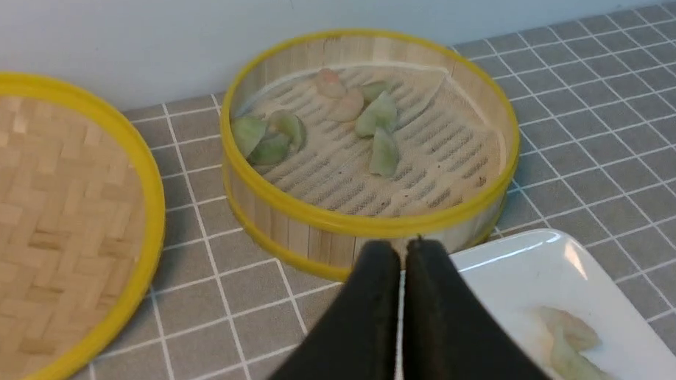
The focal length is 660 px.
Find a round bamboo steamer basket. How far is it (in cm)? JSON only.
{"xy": [314, 205], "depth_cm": 49.5}
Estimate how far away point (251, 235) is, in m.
0.552
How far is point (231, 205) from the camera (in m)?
0.568
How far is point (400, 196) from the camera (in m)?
0.559
